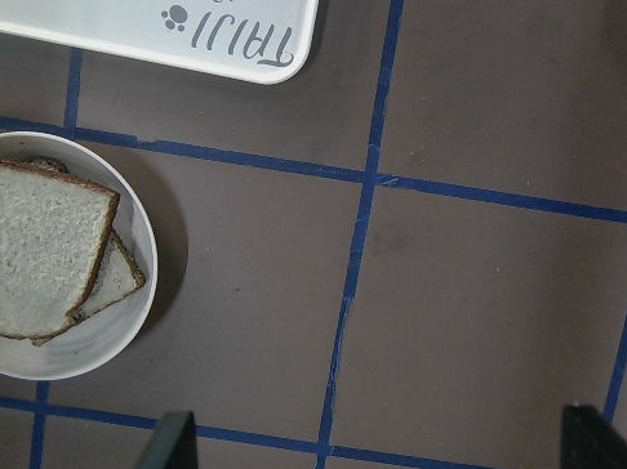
Q: Estimate the camera's range to the surface at 476,159. Measure in cm.
A: 47.8 cm
Q: How far back from the lens is the surface at 612,232 in cm?
A: 48.6 cm
Q: how far away is the surface at 284,317 from the camera in this shot
Measure in cm.
A: 50.8 cm
Q: Tell me whether the surface at 570,227 is closer to the camera than the surface at 590,414.
A: nope
Q: How much distance lies between the surface at 570,227 and the surface at 560,389, point to point in cm?
A: 14.2 cm
Q: Can you tell how far the surface at 560,389 is from the camera in cm?
A: 51.3 cm
Q: What distance is there between the surface at 476,159 and the surface at 590,414 in cm?
A: 36.2 cm
